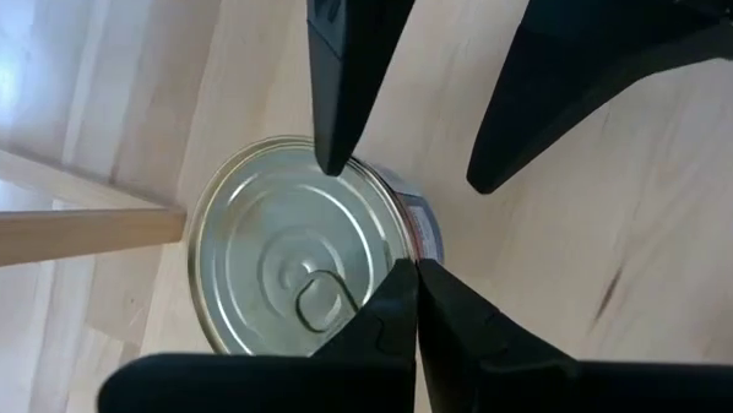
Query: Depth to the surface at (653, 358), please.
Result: 17.5 centimetres
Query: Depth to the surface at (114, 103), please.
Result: 24.5 centimetres
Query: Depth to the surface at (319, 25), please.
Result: 9.2 centimetres
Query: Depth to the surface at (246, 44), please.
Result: 22.3 centimetres
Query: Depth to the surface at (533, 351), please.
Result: 5.9 centimetres
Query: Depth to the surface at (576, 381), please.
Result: 3.4 centimetres
